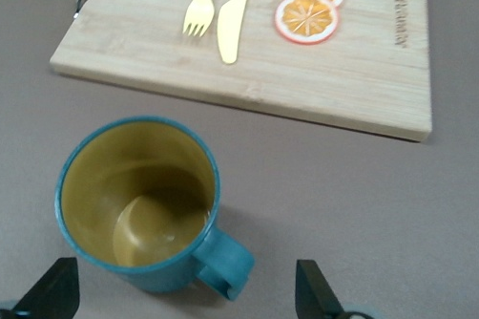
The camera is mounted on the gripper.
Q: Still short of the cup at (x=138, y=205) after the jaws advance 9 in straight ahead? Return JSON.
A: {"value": false}
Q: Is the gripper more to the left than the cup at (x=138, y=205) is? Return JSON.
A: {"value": false}
